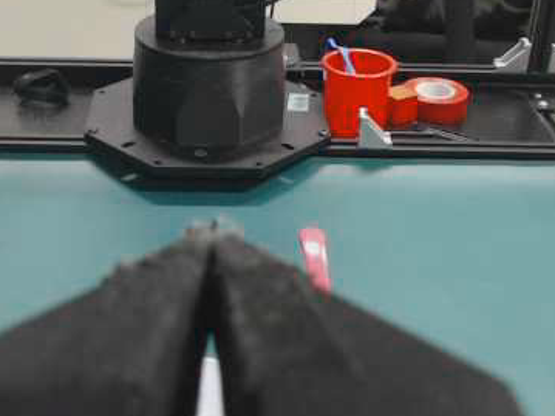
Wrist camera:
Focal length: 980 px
> Which of these two is further from the camera: the surface at [44, 36], the surface at [82, 257]?
the surface at [44, 36]
> Between the surface at [82, 257] and the surface at [490, 322], how far is it?
267mm
> I'm checking: the surface at [160, 206] further than 2000mm from the camera? Write 1 for yes and 0 for no.
0
> How far is the surface at [272, 390] from where the picture was taken?
66mm
> So how far is the surface at [410, 40] from the surface at [44, 36]?
830mm
> Find the distance between the surface at [490, 322] and the camera.
637mm
> Depth reading at the surface at [410, 40]?
1952mm
> How far off is the surface at [302, 16] from whoever took this picture?
1444mm
